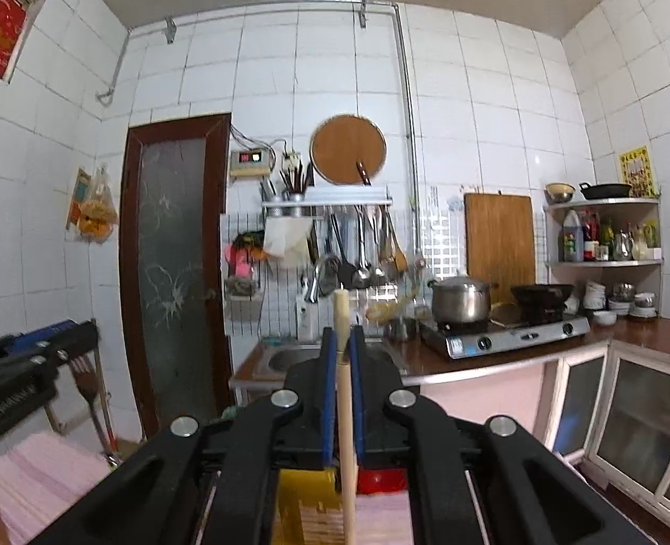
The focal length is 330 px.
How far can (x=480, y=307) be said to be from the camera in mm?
1143

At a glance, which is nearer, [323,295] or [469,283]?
[469,283]

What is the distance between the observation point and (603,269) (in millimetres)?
1492

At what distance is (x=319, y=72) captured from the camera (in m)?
1.483

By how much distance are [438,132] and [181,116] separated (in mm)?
1382

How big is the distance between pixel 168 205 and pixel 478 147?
1677 mm

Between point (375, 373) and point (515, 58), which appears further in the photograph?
point (515, 58)

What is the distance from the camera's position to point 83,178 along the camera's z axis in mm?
1360

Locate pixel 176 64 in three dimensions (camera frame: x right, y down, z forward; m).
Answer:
(-0.937, -1.187, 1.444)

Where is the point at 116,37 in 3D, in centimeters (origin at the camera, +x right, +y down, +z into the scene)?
(-143.1, -147.1, 131.2)

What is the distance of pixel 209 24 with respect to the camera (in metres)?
1.435

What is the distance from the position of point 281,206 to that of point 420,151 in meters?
0.744

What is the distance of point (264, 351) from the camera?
4.168 ft

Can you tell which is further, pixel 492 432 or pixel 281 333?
pixel 281 333

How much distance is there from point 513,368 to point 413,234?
785 millimetres

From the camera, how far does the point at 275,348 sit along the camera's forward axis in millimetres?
1335

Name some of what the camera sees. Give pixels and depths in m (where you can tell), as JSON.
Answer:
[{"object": "fork", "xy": [89, 390]}, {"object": "yellow basket", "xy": [303, 511], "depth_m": 0.291}, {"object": "upright wooden chopstick", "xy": [346, 437]}]

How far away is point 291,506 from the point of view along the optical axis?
292 millimetres
